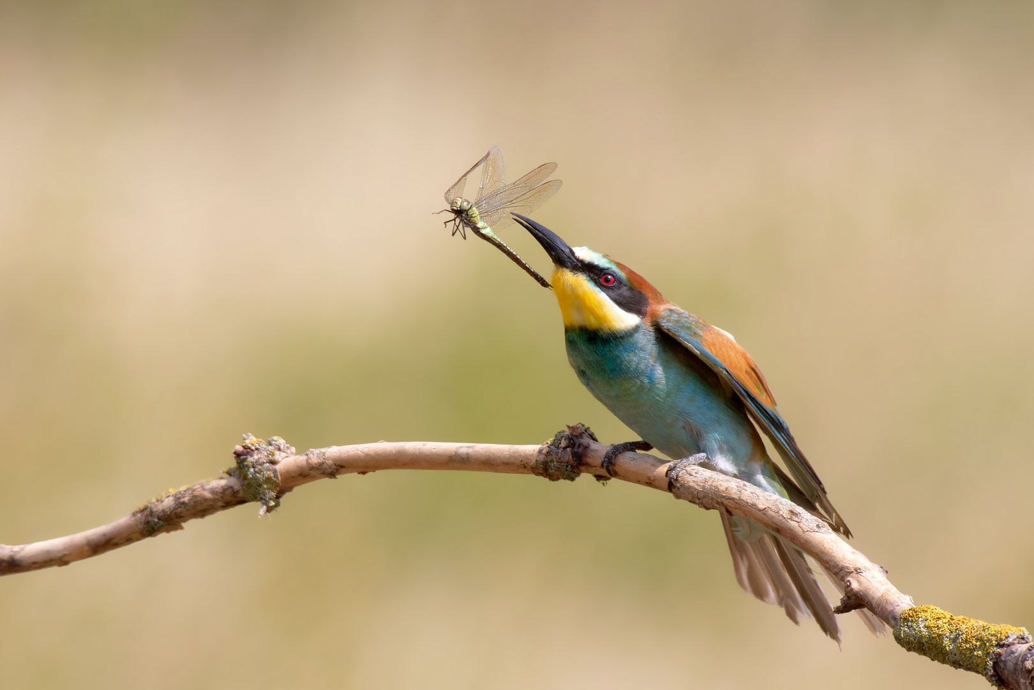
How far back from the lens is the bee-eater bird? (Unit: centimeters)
around 45.8 centimetres
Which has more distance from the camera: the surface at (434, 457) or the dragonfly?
the dragonfly
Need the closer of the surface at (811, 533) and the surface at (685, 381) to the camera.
the surface at (811, 533)
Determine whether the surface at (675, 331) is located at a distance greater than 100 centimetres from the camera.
no
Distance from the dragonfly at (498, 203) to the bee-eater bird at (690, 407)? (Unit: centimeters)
around 12.7 centimetres
